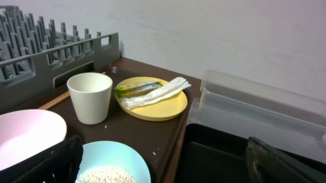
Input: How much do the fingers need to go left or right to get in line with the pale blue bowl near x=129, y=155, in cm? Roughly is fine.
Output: 5 cm to the left
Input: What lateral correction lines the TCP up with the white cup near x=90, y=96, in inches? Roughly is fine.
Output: 5 in to the left
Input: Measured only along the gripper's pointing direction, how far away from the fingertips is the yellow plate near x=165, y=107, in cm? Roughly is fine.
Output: about 28 cm
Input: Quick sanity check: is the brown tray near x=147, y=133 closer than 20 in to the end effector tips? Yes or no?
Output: yes
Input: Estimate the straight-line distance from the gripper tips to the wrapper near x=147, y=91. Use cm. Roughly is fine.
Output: about 34 cm
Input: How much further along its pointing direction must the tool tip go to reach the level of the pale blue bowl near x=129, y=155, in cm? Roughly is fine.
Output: about 11 cm
